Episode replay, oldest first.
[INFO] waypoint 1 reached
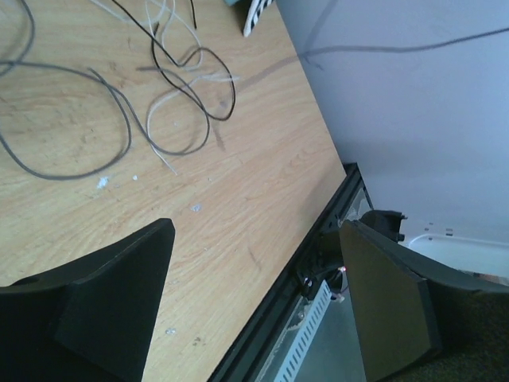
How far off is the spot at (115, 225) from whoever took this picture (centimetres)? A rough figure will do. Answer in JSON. {"estimate_cm": 30}
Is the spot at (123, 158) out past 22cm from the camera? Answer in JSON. {"estimate": true}
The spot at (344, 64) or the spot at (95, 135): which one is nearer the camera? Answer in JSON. {"estimate": "spot at (95, 135)"}
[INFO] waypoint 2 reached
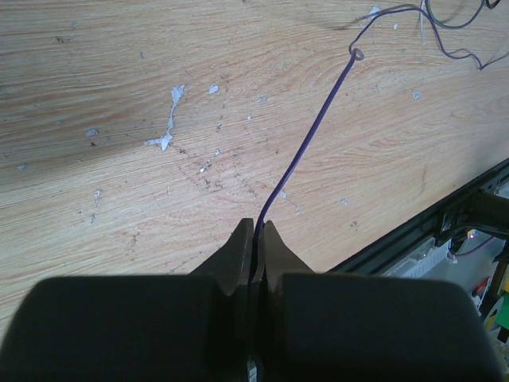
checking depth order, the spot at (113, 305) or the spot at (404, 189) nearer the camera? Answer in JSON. {"estimate": "spot at (113, 305)"}
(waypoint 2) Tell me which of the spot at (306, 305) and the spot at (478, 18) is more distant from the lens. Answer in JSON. {"estimate": "spot at (478, 18)"}
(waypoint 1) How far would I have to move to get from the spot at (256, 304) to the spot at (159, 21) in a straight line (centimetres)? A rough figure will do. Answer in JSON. {"estimate_cm": 40}
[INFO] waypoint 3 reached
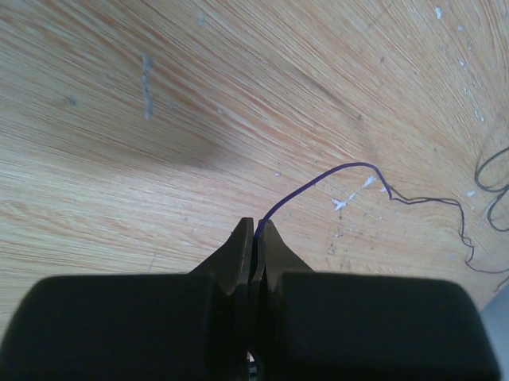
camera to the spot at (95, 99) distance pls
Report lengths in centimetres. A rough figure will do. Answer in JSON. {"estimate_cm": 12}
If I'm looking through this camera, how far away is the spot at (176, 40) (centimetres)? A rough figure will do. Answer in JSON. {"estimate_cm": 12}
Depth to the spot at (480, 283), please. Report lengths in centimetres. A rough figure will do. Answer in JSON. {"estimate_cm": 58}
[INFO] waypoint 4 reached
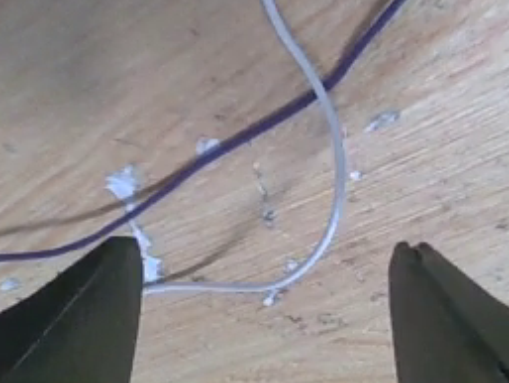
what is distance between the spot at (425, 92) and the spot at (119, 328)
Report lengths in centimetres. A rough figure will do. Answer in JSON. {"estimate_cm": 8}
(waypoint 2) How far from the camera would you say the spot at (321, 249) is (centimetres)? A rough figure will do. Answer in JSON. {"estimate_cm": 32}
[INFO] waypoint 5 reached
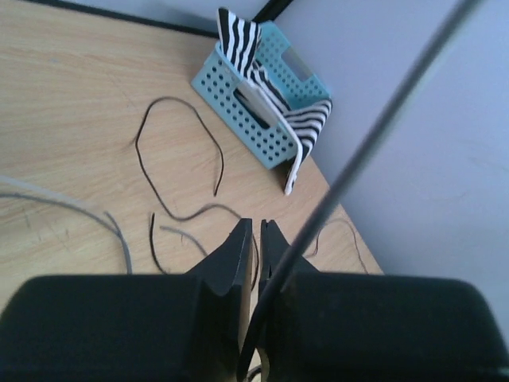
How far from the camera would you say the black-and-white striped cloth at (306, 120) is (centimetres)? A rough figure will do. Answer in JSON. {"estimate_cm": 57}
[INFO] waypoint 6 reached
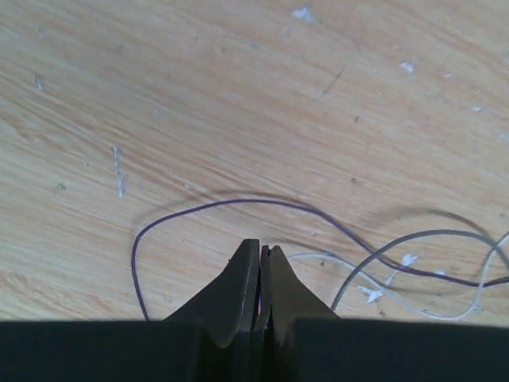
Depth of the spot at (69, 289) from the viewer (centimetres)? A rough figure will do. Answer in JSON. {"estimate_cm": 21}
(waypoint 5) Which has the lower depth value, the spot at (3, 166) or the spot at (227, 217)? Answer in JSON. {"estimate": "spot at (3, 166)"}
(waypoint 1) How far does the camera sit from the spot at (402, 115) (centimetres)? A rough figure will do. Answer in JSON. {"estimate_cm": 69}
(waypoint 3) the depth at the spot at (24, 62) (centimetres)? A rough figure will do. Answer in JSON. {"estimate_cm": 10}
